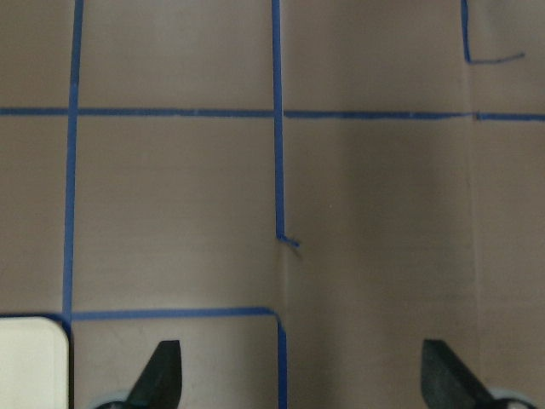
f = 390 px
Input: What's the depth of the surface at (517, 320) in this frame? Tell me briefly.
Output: Depth: 48.1 centimetres.
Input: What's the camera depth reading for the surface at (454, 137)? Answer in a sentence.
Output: It's 49.6 centimetres away.
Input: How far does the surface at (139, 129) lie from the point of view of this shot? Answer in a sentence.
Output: It's 46.5 centimetres away.
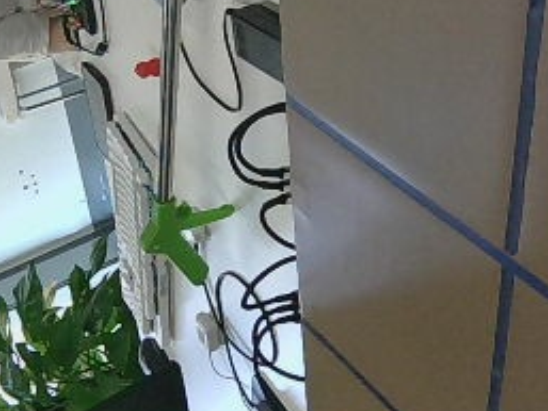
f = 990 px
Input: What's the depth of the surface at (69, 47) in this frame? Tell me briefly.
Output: Depth: 158.3 centimetres.
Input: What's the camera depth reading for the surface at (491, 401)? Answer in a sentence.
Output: It's 69.4 centimetres away.
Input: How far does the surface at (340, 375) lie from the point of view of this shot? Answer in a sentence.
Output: It's 89.4 centimetres away.
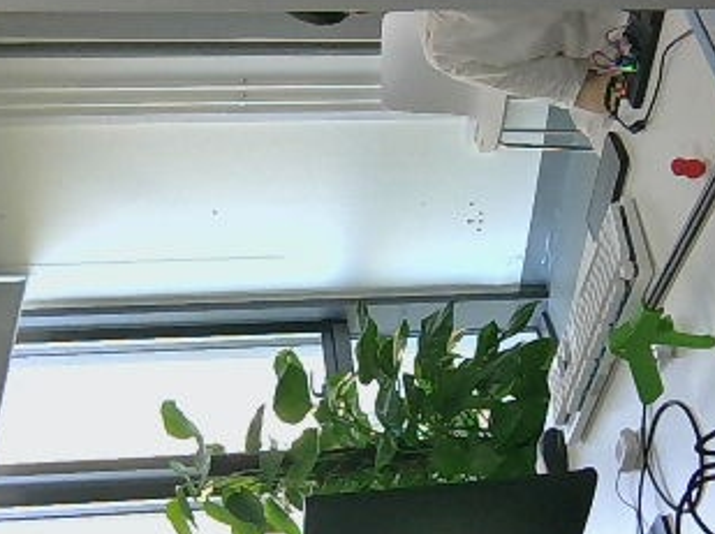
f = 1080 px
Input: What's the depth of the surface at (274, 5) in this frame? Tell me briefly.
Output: Depth: 56.6 centimetres.
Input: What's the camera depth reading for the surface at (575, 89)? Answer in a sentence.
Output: It's 165.9 centimetres away.
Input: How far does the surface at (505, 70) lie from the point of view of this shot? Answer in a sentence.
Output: It's 163.7 centimetres away.
